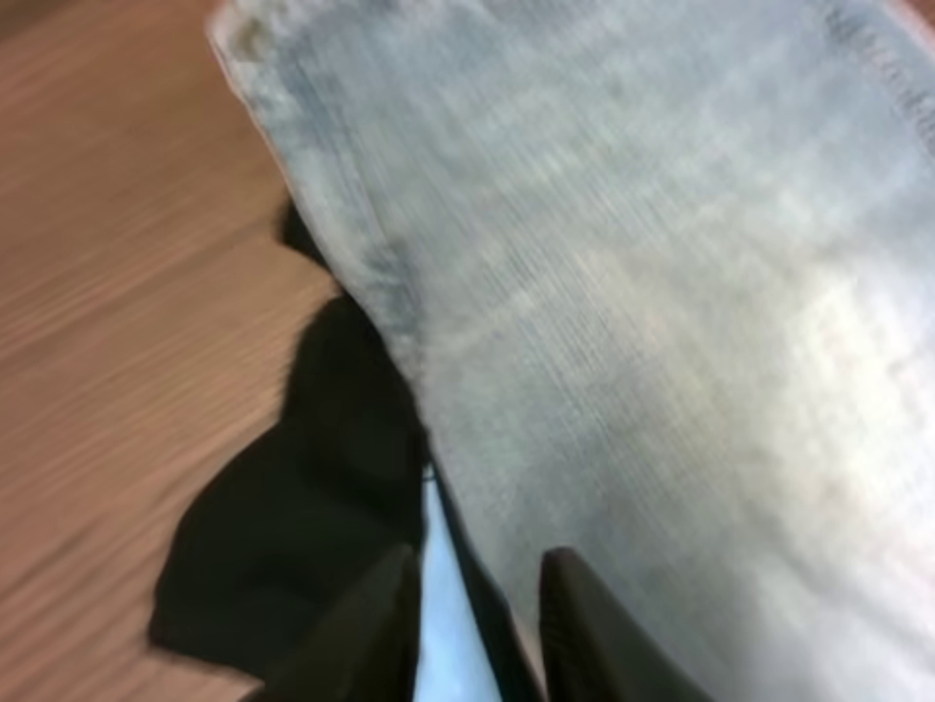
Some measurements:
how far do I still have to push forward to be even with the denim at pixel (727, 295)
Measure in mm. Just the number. 112
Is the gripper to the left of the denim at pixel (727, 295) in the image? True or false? True.
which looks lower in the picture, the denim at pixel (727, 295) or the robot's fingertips The robot's fingertips.
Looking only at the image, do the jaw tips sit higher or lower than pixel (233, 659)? Higher.
